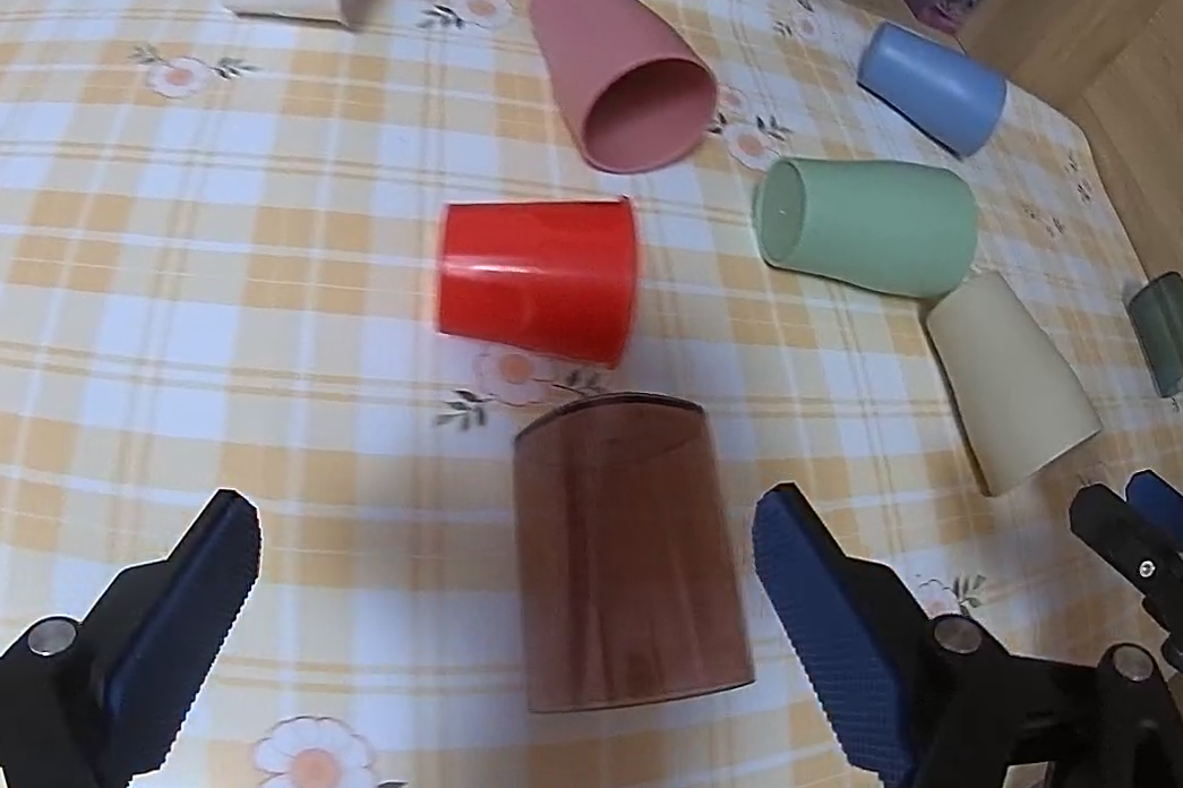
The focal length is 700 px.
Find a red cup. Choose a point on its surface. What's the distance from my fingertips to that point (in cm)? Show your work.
Where the fingertips would meet: pixel (501, 483), depth: about 13.1 cm
Red cup: pixel (541, 277), depth: about 23.1 cm
Ahead = object depth - fingertip depth = 23.1 - 13.1 = 10.0 cm
Right of the fingertips: about 1.3 cm
Down from the fingertips: about -4.3 cm
Distance = sqrt(ahead^2 + right^2 + down^2) = sqrt(10.0^2 + 1.3^2 + (-4.3)^2) = 11.0 cm
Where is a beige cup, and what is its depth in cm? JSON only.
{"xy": [1026, 410], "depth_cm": 25.9}
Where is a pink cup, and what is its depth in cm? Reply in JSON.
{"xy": [635, 99], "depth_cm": 35.0}
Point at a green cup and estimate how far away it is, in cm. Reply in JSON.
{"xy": [875, 227], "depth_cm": 29.1}
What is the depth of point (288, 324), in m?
0.26
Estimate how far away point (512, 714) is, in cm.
20.2
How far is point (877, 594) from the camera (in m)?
0.08
